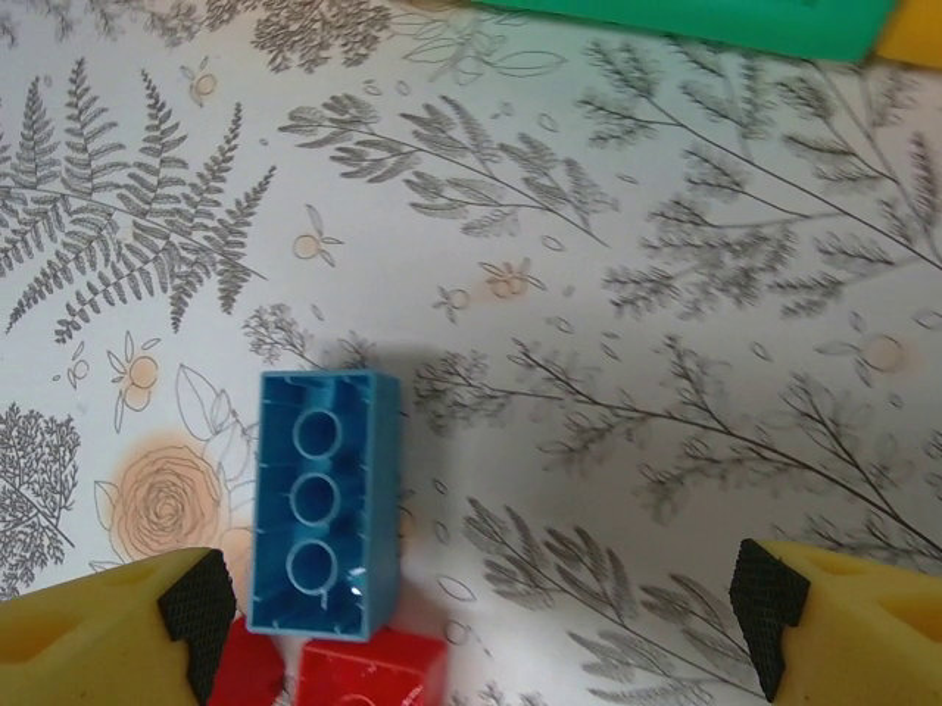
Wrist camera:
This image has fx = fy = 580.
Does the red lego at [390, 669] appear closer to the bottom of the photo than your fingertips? Yes.
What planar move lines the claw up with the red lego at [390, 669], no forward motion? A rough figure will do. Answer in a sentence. The move is 0.02 meters left and 0.05 meters down.
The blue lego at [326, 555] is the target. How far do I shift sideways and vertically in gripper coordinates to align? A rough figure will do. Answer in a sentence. In the gripper frame, pointing the fingers straight at the blue lego at [326, 555] calls for a shift of 0.04 meters left and 0.04 meters down.
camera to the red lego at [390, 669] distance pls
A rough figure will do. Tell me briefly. Roughly 0.13 meters from the viewpoint.
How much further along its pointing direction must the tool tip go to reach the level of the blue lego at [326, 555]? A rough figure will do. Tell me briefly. Roughly 0.04 meters.
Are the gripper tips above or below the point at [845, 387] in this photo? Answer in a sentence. The gripper tips appear below the point at [845, 387] in the photo.
